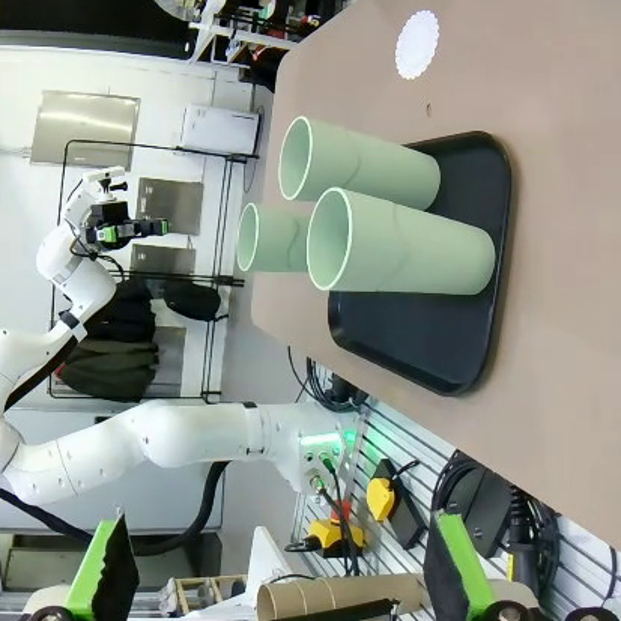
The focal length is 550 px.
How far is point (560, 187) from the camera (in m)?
0.386
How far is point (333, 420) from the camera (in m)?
1.017
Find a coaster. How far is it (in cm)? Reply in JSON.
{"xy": [420, 44], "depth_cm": 56.1}
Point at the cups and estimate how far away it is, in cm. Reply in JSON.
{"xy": [397, 244], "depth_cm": 42.5}
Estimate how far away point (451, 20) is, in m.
0.500
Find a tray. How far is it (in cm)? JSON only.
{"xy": [445, 345], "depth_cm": 54.3}
